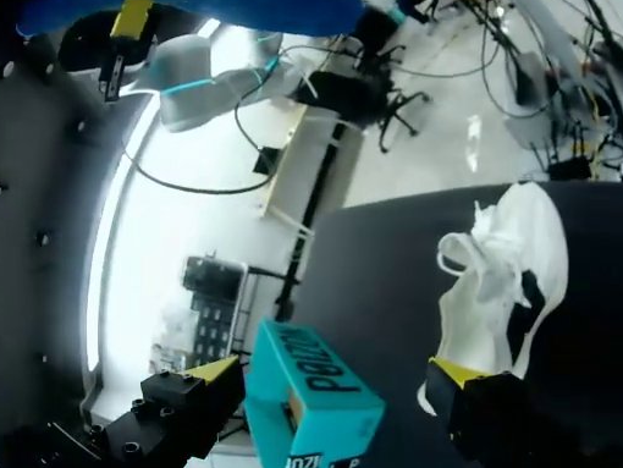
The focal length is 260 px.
I want the one farther from the camera, the spot at (200, 270) or the spot at (290, 199). Tell me briefly.
The spot at (290, 199), it's more distant.
Tell me which of the spot at (174, 75) and the spot at (365, 45) is more distant from the lens. Tell me briefly.
the spot at (365, 45)
The spot at (475, 329) closer than the spot at (221, 166)?
Yes.
